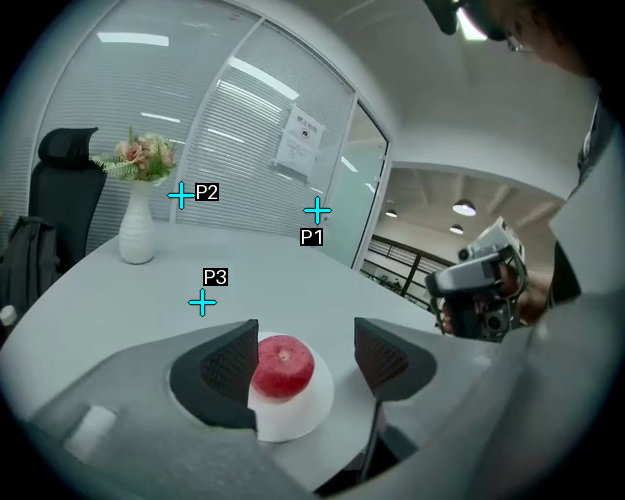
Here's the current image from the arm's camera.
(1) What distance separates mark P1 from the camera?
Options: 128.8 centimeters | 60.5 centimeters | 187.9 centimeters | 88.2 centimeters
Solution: 128.8 centimeters
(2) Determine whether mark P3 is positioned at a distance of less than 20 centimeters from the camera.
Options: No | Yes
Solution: No
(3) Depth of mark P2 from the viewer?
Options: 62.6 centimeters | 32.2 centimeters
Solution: 62.6 centimeters
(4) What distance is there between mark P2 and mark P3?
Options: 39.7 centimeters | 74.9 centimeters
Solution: 74.9 centimeters
